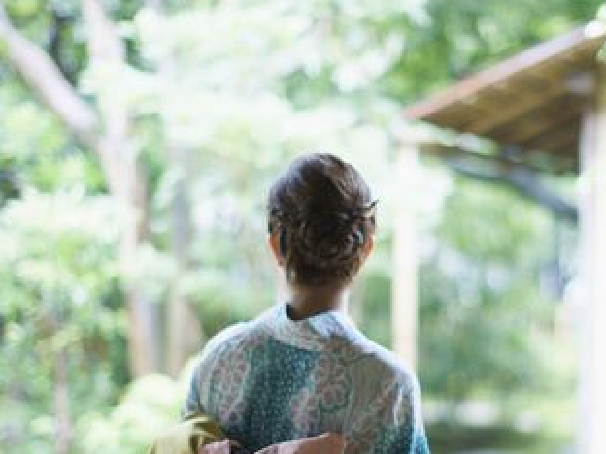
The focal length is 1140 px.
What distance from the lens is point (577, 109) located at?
20.5 ft

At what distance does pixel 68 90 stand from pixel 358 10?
169 cm

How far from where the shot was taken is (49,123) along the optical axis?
624cm

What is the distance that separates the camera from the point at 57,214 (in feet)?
19.2

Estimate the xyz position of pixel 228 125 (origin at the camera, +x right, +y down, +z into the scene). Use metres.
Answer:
(-0.38, -0.53, 5.95)

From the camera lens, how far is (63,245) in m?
5.97

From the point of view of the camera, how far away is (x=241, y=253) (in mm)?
7001

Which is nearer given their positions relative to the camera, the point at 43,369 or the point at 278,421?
the point at 278,421

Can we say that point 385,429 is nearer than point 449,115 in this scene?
Yes

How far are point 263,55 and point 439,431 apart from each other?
5.08 meters

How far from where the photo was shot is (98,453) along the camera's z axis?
5926 millimetres

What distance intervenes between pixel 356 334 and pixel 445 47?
19.0 feet

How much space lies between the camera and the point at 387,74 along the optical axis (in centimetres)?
742

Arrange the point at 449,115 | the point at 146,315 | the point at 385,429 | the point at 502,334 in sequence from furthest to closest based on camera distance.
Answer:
the point at 502,334 > the point at 146,315 > the point at 449,115 > the point at 385,429

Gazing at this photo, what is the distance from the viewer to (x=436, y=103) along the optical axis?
5.54m

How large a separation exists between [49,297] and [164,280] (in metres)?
0.72

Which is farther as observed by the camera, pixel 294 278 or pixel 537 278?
pixel 537 278

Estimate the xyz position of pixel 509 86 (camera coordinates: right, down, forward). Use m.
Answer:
(0.99, -0.68, 5.42)

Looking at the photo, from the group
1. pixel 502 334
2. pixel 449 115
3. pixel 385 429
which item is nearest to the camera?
pixel 385 429

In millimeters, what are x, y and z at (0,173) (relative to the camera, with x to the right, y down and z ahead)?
(-1580, -280, 6125)

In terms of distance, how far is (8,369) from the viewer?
20.9 feet

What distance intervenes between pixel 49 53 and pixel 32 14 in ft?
0.86

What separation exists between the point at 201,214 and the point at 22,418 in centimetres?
151
